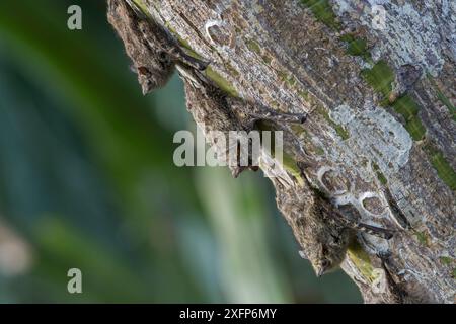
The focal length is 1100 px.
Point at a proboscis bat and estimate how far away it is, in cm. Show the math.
Location: (227, 117)
Edge pixels: (177, 67), (257, 167)
Span in pixels = √((257 - 177)² + (167 - 67)²) = 128 px
Real span ≈ 5.5 cm
Depth = focal length · real span / span in pixels = 1100 · 5.5 / 128 = 47.3 cm
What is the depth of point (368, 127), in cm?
45.2
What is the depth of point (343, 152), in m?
0.456
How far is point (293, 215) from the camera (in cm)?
49.3
